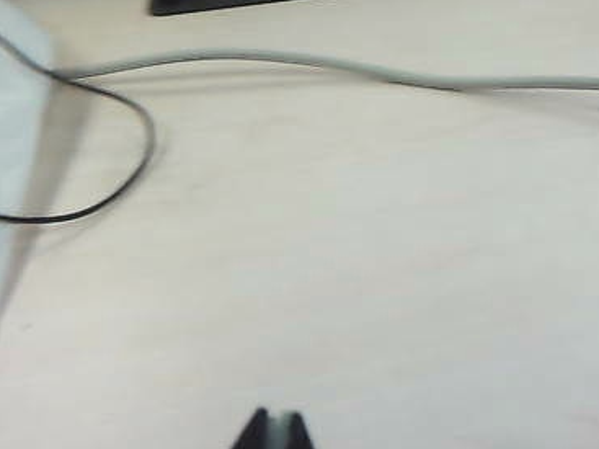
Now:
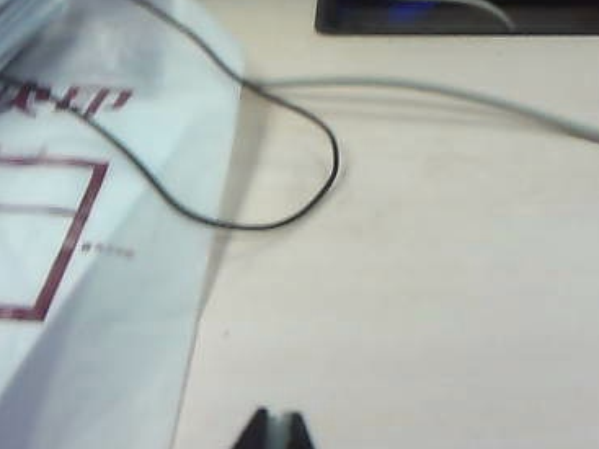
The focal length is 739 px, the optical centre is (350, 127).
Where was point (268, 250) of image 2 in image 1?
[77, 238]
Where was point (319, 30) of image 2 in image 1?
[150, 12]
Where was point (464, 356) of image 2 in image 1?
[262, 309]
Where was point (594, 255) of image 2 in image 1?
[398, 193]
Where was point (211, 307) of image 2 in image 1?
[12, 303]
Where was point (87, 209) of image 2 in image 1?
out of view
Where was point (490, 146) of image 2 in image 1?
[310, 103]
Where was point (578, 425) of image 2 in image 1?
[364, 355]
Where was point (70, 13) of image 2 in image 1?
out of view
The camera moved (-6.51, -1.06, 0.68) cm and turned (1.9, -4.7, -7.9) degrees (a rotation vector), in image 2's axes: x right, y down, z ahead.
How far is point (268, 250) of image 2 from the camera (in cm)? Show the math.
Match in image 1: (77, 238)
Lens distortion: small
Without the rotation = (77, 238) rotated by (-1.9, 4.7, 7.9) degrees = (129, 226)
Disparity in x = 129 - 268 = -139 px
Pixels from centre = 129 - 350 = -221 px
Depth = (focal length * move right - pixels from centre * move ahead) / disparity = (739 * (-6.51) - (-221) * 0.68) / (-139) = (-4810.89 - (-150.28)) / (-139) = -4660.61 / (-139) = 33.5 cm
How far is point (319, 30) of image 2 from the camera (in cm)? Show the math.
Match in image 1: (150, 12)
Lens distortion: small
Without the rotation = (150, 12) rotated by (-1.9, 4.7, 7.9) degrees = (230, 17)
Disparity in x = 230 - 319 = -89 px
Pixels from centre = 230 - 350 = -120 px
Depth = (focal length * move right - pixels from centre * move ahead) / disparity = (739 * (-6.51) - (-120) * 0.68) / (-89) = (-4810.89 - (-81.6)) / (-89) = -4729.29 / (-89) = 53.1 cm
